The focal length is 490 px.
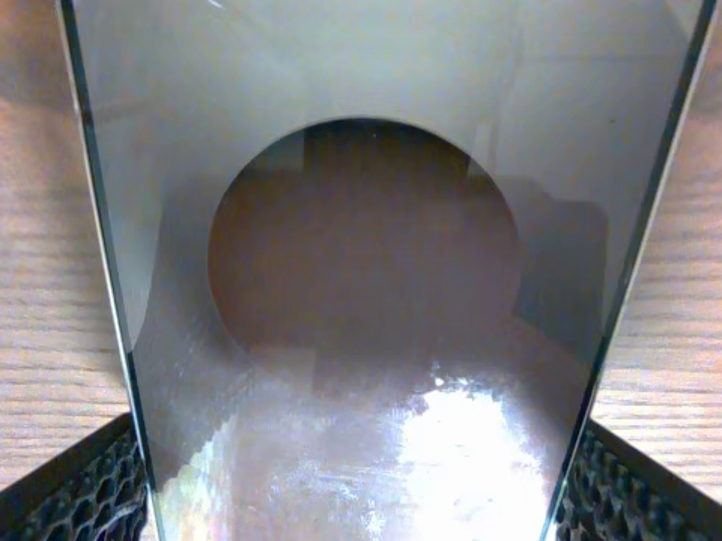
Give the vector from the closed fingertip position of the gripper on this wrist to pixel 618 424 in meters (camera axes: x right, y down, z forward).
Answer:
(0.056, -0.001, 0.007)

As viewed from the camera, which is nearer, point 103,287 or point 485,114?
point 485,114

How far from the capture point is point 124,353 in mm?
82

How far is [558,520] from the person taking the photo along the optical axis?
9.4cm

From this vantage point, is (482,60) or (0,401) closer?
(482,60)

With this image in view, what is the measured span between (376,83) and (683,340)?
76 mm

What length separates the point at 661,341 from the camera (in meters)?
0.093

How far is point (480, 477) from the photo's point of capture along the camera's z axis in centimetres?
9.1

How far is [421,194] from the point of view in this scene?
7.3 centimetres

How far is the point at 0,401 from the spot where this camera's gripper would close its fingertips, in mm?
75

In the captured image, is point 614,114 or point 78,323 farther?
point 78,323

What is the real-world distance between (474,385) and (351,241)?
0.033 meters

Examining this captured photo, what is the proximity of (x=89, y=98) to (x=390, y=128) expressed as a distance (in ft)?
0.140

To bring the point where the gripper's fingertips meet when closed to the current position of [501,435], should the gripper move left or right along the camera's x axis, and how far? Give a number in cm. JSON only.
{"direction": "right", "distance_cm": 2.7}

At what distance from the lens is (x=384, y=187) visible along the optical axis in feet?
0.239

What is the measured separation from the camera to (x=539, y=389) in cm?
8.5

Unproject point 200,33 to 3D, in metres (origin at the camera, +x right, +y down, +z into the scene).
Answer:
(-0.021, -0.031, 0.064)

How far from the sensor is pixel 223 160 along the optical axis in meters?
0.071

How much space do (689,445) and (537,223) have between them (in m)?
0.070

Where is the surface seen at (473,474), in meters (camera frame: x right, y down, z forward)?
(0.021, 0.038, 0.091)

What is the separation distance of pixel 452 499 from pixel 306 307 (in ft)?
0.156

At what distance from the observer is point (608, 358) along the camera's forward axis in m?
0.095

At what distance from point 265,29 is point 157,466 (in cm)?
7.7

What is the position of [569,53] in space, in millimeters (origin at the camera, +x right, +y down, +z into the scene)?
(28, -29, 66)
